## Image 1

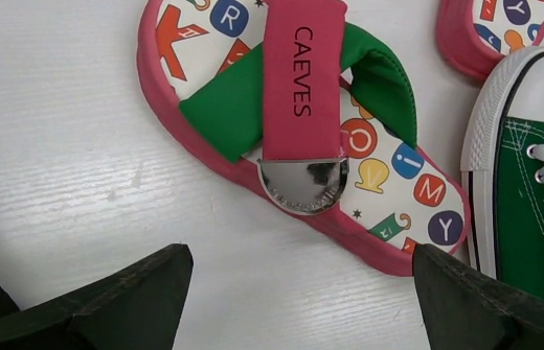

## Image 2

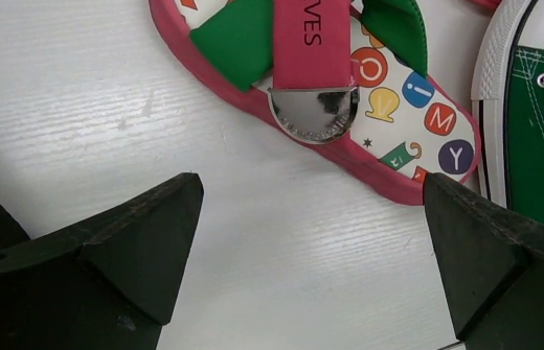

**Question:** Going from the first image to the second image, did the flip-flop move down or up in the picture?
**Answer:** Up

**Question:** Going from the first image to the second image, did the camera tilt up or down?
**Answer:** Down

